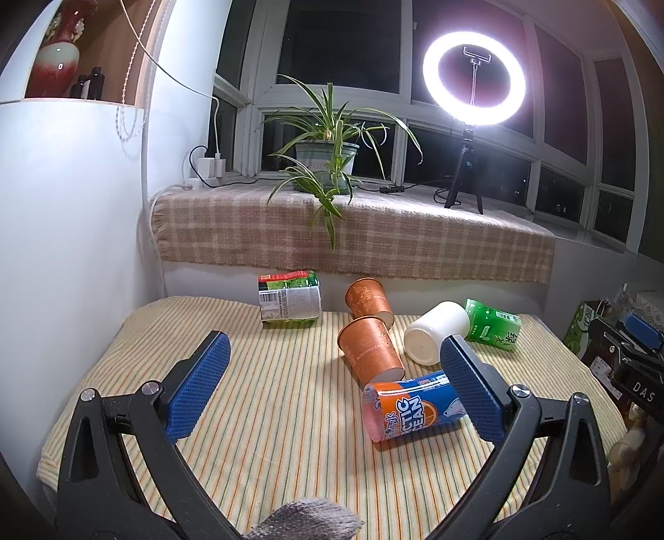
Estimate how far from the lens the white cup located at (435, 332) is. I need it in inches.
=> around 12.5 in
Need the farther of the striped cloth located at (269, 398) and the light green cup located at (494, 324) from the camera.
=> the light green cup
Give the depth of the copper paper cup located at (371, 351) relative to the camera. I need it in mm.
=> around 293 mm
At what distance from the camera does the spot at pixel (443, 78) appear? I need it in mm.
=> around 460 mm
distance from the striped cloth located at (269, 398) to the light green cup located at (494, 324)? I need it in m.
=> around 0.370 m
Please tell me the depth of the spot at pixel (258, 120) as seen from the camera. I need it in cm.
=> around 103.1 cm
